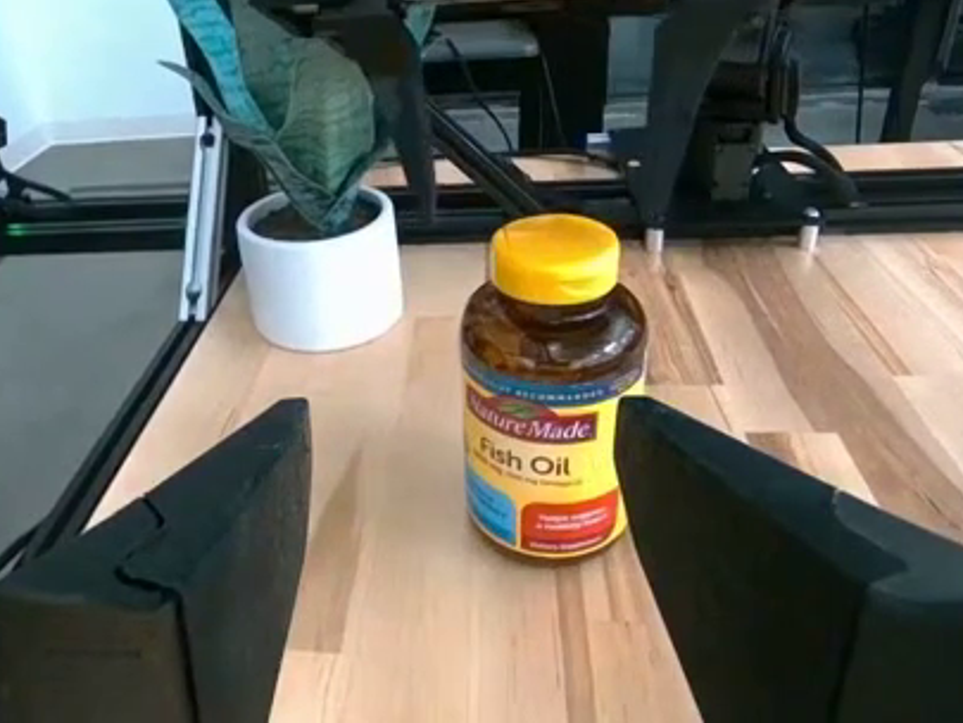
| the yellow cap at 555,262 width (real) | 4.2 centimeters. |
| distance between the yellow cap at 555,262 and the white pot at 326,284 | 21.5 centimeters. |
